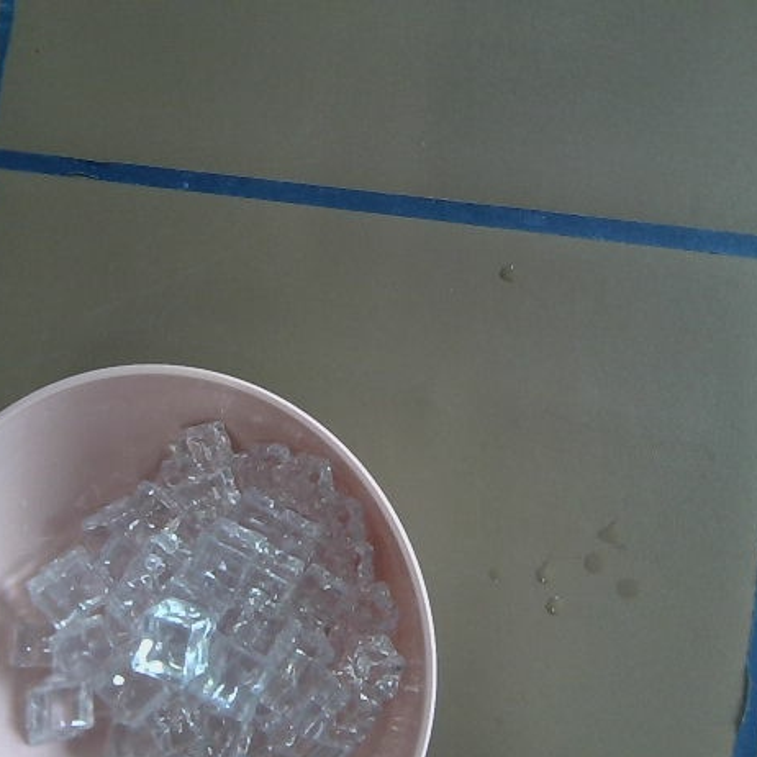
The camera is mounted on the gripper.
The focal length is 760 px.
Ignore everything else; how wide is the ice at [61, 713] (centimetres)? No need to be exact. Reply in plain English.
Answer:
The real width of the ice at [61, 713] is roughly 3 centimetres.
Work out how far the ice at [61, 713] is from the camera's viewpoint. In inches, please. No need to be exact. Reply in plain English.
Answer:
The distance from the camera to the ice at [61, 713] is 12 inches.
